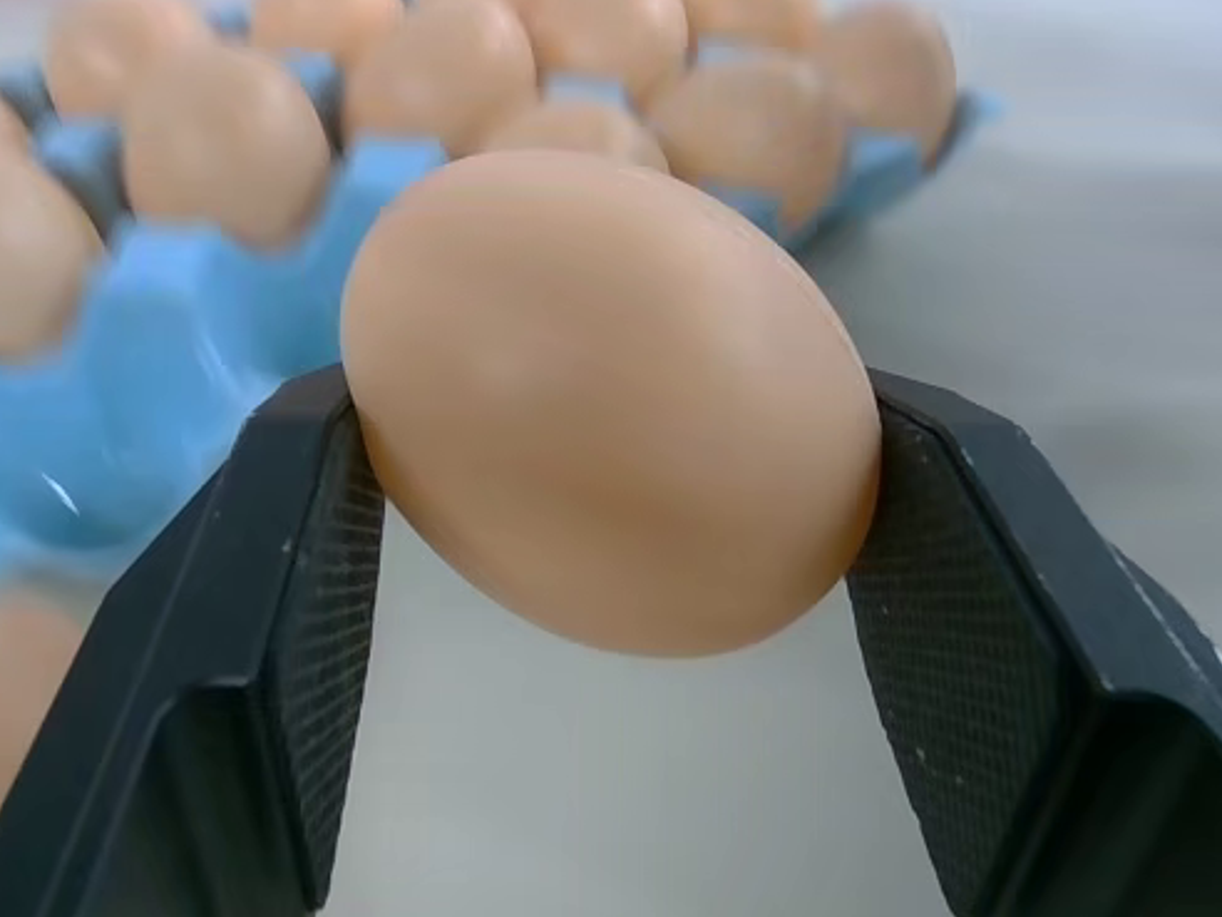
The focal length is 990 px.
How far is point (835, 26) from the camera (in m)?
0.227
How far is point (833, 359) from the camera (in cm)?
8.2
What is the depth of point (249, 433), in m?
0.078
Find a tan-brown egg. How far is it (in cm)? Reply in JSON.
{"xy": [614, 398], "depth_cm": 7.6}
